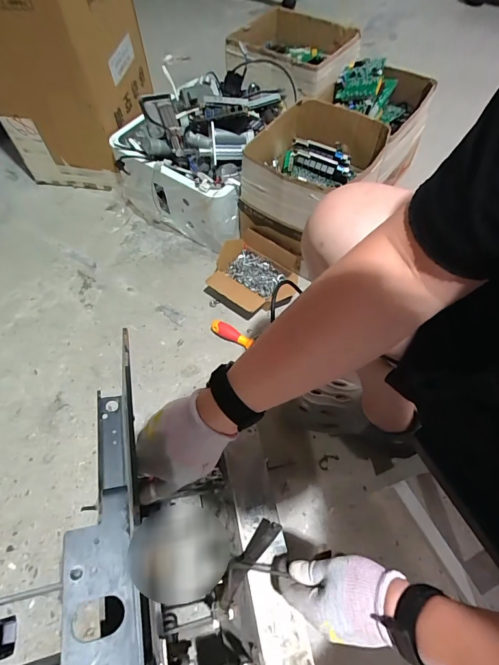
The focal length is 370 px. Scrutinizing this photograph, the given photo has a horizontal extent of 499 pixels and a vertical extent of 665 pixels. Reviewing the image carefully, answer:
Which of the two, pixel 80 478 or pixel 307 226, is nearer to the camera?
pixel 307 226

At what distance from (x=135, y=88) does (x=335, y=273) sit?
3.206ft

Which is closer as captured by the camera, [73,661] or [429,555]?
[73,661]

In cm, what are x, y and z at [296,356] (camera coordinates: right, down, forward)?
(4.5, 2.3, 34.9)

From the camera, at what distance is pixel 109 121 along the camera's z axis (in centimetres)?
93.3

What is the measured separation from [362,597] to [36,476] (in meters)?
0.67

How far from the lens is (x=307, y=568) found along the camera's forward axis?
419 millimetres

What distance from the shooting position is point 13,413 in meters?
0.80

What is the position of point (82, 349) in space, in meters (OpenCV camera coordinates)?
(-0.397, 0.041, 0.877)

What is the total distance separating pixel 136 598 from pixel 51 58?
3.234 ft

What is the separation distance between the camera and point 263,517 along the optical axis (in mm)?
515

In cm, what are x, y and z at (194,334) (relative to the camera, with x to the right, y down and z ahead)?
(-13.6, 0.4, 91.0)

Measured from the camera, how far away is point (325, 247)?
0.42m

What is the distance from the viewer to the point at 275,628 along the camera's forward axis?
451 millimetres

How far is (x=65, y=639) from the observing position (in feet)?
0.88

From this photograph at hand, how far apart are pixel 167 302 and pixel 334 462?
0.55 metres

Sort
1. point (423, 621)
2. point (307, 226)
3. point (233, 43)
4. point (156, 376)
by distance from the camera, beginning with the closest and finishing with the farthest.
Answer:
point (423, 621) < point (307, 226) < point (156, 376) < point (233, 43)

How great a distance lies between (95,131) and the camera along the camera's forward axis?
930mm

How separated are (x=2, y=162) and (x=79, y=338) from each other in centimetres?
70.0

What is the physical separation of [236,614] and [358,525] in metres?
0.29

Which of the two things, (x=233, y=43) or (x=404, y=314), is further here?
(x=233, y=43)

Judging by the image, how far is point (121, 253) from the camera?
1.01m

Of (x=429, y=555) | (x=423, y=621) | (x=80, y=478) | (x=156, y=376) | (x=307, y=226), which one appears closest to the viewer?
(x=423, y=621)
